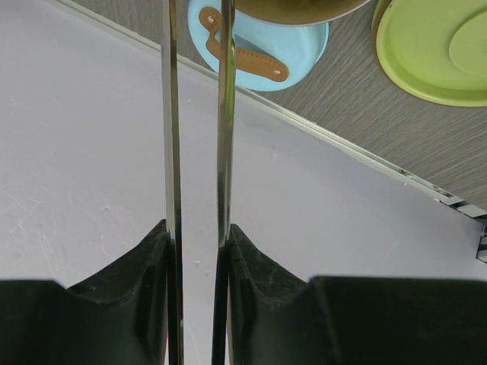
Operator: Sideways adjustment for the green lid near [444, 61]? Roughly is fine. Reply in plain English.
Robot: Roughly 154 mm to the right.
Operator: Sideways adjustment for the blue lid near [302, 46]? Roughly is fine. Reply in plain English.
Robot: Roughly 72 mm to the right.
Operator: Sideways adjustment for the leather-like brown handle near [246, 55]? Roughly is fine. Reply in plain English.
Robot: Roughly 36 mm to the right.
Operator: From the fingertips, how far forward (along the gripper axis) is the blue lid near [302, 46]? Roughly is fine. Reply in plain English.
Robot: Roughly 140 mm.
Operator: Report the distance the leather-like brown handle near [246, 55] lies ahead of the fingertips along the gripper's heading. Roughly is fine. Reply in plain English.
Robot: Approx. 151 mm.
